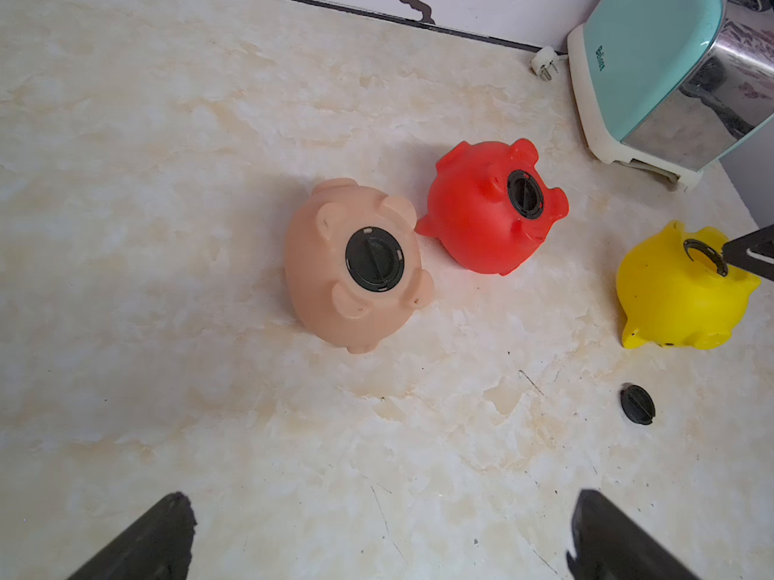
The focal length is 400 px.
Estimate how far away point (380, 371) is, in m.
0.341
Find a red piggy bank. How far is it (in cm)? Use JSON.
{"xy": [493, 208], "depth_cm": 32.9}
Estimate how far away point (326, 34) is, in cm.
48.8
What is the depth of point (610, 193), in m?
0.540
